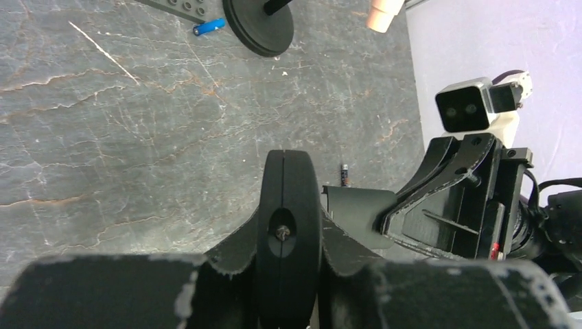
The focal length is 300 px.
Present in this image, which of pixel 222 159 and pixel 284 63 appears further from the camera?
pixel 284 63

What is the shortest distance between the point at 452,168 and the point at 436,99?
86 mm

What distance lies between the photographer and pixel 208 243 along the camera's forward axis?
313 mm

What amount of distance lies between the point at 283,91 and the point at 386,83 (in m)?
0.34

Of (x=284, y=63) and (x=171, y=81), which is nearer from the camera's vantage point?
(x=171, y=81)

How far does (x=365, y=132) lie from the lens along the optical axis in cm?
57.5

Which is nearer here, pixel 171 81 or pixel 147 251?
pixel 147 251

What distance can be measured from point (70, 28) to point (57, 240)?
0.584ft

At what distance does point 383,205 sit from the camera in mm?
190

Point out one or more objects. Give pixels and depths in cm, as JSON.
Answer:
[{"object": "battery", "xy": [345, 175], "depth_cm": 50.3}]

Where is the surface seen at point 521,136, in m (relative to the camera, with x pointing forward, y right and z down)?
(0.686, 0.530, -0.066)

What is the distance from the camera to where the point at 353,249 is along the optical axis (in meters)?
0.08

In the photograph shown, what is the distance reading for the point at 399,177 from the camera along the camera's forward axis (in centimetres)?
65.4

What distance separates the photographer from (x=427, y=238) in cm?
20.1

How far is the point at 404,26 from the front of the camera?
2.636 feet

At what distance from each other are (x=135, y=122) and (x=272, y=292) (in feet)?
0.90

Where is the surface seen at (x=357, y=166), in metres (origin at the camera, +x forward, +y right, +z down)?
(0.540, 0.114, 0.004)

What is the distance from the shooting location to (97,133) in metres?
0.25
